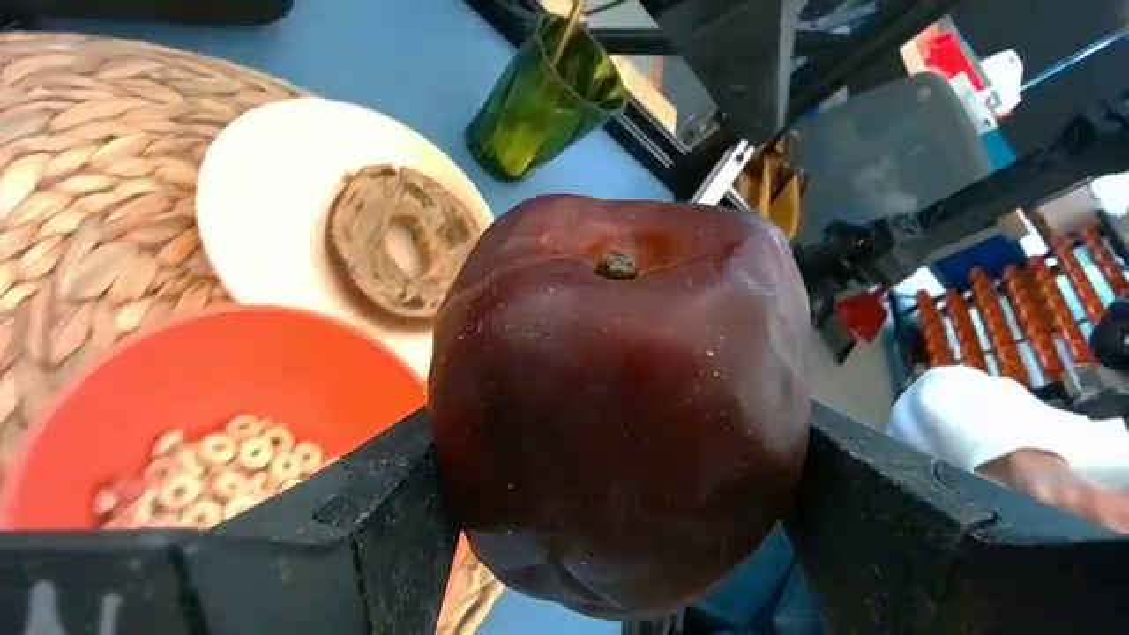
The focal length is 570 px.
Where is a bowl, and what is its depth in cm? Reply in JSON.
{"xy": [272, 362], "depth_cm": 24.3}
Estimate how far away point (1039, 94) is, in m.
2.812
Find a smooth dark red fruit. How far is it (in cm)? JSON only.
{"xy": [618, 380], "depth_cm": 7.0}
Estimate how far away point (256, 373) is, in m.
0.243
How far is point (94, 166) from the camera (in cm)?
26.9
